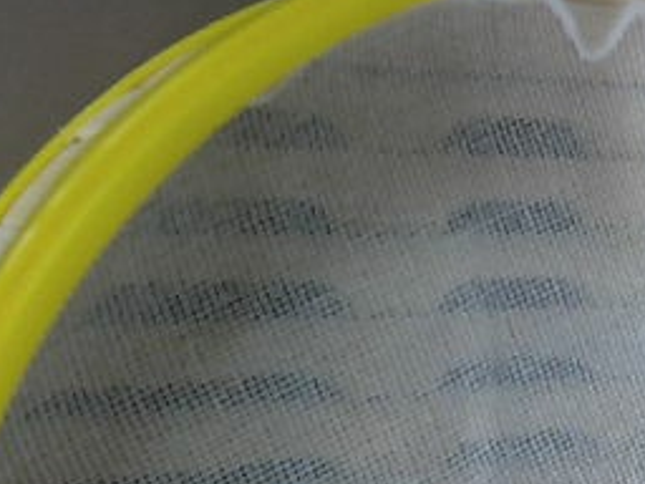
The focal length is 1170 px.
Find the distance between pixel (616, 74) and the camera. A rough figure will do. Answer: 22 cm
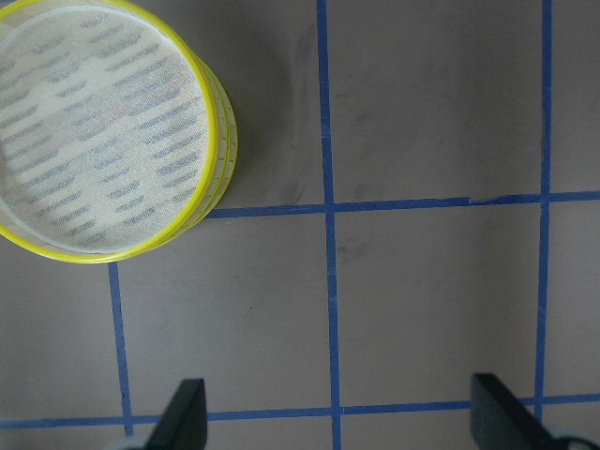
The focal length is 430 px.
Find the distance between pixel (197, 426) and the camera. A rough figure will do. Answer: 13 cm
